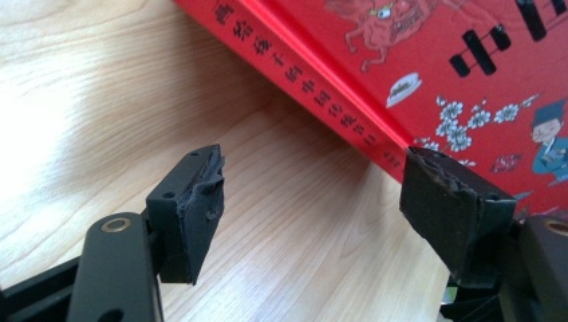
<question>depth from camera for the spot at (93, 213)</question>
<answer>0.13 m</answer>
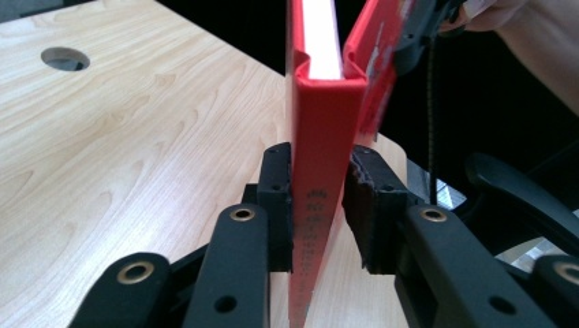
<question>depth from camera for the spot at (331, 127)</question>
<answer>0.07 m</answer>
